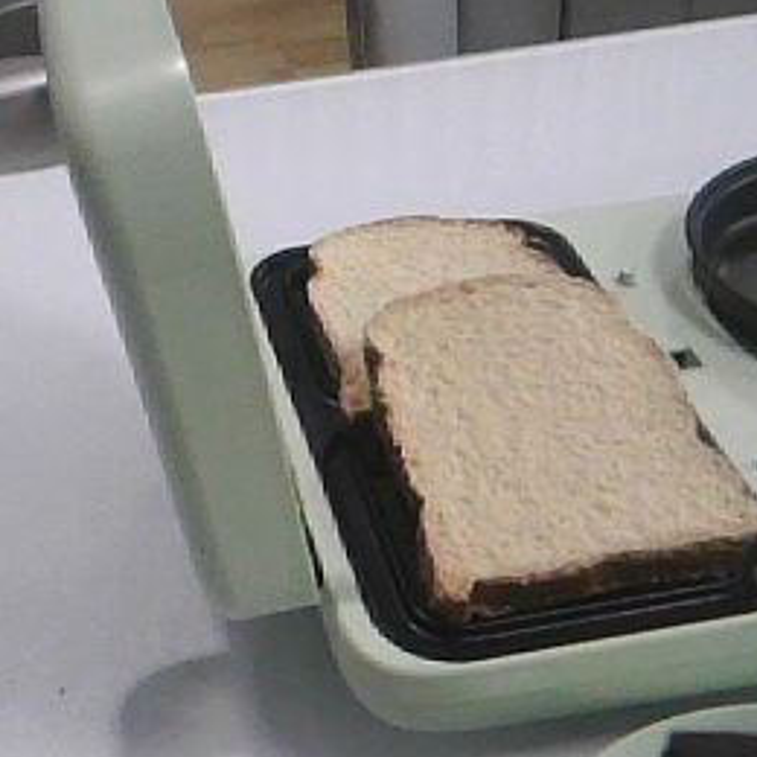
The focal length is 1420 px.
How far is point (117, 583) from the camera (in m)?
0.542
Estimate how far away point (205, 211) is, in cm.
31.2
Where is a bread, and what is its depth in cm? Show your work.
Pixel: (540, 423)
Endpoints: (404, 473), (689, 402)
Size in the image = sqrt((689 - 404)^2 + (473 - 402)^2) = 294 px
Real size ≈ 9.9 cm
Depth = focal length * real size / size in the image = 1420 * 9.9 / 294 = 47.8 cm
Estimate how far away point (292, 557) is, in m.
0.378
